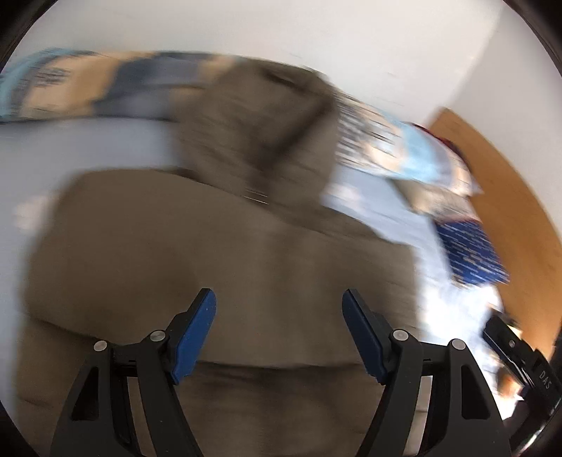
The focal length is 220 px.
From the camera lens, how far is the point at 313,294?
0.220 m

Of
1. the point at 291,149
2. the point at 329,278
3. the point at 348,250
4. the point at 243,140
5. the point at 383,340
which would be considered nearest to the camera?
the point at 383,340

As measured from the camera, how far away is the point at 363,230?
36.3 centimetres

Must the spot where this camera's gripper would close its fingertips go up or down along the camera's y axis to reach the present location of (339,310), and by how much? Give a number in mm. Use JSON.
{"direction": "down", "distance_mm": 49}

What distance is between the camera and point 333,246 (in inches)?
10.79

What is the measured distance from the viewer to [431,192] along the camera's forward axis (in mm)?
628

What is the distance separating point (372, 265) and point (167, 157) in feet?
1.255

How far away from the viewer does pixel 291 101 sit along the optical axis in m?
0.344

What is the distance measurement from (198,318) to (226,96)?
32.6 centimetres

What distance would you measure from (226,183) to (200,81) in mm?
297

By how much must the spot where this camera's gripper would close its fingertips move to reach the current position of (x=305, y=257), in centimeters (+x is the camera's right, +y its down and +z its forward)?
(3.0, -0.8, 11.4)

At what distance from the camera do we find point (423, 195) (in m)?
0.621

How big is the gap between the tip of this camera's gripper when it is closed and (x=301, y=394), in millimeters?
122

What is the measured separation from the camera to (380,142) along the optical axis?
48.3 centimetres

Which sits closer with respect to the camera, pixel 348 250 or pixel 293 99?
pixel 348 250

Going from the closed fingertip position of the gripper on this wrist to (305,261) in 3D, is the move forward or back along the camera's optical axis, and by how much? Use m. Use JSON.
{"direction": "forward", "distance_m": 0.111}

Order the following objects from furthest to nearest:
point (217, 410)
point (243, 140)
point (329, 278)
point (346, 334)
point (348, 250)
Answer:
point (243, 140), point (348, 250), point (329, 278), point (346, 334), point (217, 410)

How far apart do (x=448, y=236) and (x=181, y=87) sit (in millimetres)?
826

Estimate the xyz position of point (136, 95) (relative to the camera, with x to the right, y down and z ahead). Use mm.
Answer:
(-317, -307, 326)

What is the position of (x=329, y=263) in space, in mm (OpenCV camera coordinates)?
(60, 35, 254)

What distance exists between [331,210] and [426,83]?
1.056 meters

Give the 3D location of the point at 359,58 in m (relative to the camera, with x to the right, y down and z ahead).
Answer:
(0.344, -0.758, 0.660)

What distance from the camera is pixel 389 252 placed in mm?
309

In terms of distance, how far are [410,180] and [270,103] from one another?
0.485m

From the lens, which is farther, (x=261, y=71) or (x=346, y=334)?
(x=261, y=71)

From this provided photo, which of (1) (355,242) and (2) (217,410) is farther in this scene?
(1) (355,242)

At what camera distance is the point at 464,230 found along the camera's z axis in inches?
20.23
